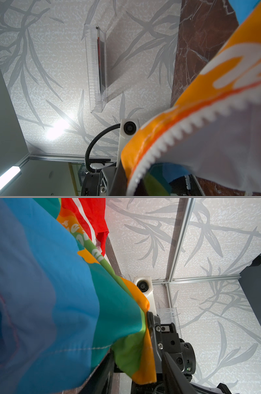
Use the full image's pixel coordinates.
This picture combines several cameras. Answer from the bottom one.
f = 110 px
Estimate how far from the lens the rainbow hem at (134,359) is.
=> Approx. 9.0 centimetres.
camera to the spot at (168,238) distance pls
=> Approx. 60.8 centimetres.
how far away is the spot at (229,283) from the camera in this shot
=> Approx. 84.4 centimetres.
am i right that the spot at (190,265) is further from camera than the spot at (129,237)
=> Yes.
